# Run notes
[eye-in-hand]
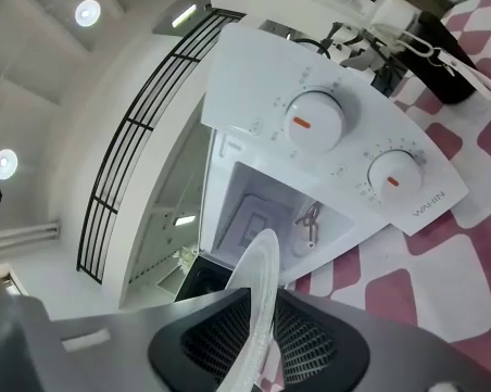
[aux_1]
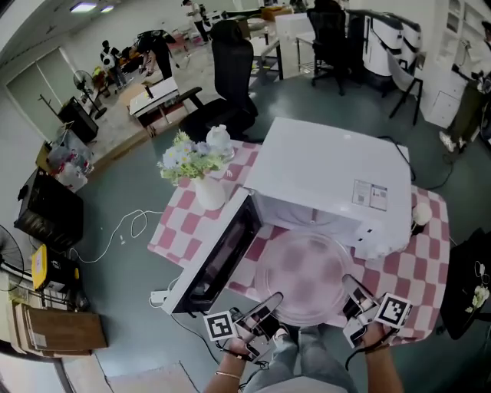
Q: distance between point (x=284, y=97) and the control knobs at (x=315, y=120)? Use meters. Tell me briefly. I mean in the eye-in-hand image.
0.03 m or so.
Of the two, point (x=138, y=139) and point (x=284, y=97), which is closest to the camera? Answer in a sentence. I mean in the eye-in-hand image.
Point (x=284, y=97) is the nearer one.
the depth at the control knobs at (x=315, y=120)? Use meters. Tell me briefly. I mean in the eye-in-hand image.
Approximately 0.09 m.
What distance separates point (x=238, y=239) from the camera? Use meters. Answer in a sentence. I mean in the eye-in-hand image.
Its depth is about 0.43 m.
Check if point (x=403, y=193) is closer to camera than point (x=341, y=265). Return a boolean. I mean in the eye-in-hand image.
True
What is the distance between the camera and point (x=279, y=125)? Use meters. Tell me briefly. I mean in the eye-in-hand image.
0.11 m.
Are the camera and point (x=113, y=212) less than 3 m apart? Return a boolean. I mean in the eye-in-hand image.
True
